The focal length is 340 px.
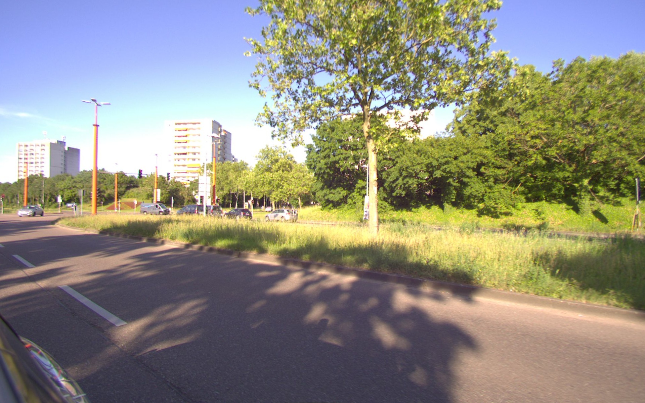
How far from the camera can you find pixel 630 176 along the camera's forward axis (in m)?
26.3

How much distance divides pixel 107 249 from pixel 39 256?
5.70 ft

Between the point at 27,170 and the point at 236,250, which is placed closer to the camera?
the point at 236,250

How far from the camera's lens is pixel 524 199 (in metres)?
27.7

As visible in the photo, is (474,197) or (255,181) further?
(255,181)

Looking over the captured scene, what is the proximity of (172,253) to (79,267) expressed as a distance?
96.0 inches

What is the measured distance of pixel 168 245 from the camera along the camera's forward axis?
1166 centimetres

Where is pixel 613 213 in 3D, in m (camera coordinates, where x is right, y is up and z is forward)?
(22.95, -1.00, 25.99)

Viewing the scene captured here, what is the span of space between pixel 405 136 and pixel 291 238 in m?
5.39

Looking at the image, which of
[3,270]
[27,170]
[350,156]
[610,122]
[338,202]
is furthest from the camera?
[27,170]

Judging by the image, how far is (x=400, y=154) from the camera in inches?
1446

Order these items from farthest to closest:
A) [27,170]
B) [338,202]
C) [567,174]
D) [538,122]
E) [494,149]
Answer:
[27,170]
[338,202]
[494,149]
[538,122]
[567,174]

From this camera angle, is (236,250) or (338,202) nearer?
(236,250)

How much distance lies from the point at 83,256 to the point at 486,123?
136 feet

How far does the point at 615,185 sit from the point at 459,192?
1216cm

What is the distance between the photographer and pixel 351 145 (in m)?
37.4

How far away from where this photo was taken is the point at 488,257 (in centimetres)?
656

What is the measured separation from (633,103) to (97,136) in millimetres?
48369

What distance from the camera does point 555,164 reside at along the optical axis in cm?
3131

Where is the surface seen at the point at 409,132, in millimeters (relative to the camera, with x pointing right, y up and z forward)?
(3181, 2280, 11607)

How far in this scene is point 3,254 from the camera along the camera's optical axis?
10.6m

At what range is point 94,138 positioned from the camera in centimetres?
3692

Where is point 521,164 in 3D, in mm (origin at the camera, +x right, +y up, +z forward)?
(17238, 2976, 28283)
